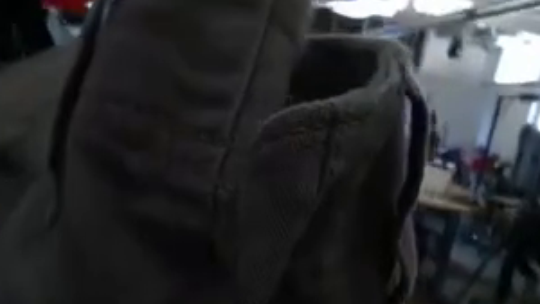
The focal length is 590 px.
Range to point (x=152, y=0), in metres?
It's about 0.107 m away.
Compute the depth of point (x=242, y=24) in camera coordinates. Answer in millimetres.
Looks like 108 mm.
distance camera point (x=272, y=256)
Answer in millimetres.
Roughly 92 mm from the viewpoint.
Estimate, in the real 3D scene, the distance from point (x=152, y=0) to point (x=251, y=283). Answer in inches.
About 2.1 in.
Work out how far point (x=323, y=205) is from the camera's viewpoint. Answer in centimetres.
The camera is 9.6 cm from point (x=323, y=205).
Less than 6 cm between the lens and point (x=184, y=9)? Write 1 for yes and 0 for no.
0
